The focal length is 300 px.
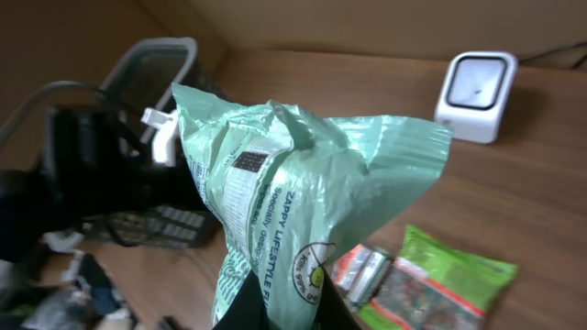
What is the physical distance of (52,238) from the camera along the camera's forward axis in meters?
0.474

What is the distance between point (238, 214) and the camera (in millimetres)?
84

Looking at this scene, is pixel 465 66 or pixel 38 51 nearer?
pixel 465 66

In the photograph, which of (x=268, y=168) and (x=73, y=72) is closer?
(x=268, y=168)

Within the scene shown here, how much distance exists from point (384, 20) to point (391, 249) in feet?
1.437

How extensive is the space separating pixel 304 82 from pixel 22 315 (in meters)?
2.395

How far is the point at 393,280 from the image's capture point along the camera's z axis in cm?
46.0

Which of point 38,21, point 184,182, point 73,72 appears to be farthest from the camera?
point 73,72

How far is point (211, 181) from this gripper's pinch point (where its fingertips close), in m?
0.039

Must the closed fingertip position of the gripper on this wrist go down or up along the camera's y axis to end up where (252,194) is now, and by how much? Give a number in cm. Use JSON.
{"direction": "up", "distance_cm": 2.7}

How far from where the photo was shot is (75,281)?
1859mm

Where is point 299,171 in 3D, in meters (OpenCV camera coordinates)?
(0.002, 0.002, 0.078)

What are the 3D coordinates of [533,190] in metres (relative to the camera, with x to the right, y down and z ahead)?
(0.354, 0.038, 0.429)

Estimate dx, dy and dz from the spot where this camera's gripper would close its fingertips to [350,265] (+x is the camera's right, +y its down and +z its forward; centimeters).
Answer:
(9.5, 12.4, 37.0)

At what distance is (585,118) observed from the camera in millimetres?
435

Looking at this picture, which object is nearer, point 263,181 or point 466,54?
point 263,181

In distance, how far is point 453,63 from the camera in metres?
0.482

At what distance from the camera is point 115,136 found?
31.6 centimetres

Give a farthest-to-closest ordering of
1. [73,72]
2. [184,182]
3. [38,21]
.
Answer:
[73,72] > [38,21] > [184,182]

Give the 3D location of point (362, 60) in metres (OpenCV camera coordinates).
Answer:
(0.170, -0.246, 0.699)

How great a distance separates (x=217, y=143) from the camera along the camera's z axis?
10.4 centimetres

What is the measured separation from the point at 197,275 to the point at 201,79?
425mm

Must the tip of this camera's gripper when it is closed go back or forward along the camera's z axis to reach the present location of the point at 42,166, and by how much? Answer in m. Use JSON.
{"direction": "forward", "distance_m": 0.202}

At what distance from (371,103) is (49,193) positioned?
55.9 centimetres

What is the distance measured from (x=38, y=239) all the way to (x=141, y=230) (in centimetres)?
28.6

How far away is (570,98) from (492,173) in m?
0.163

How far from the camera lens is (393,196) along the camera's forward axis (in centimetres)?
8.2
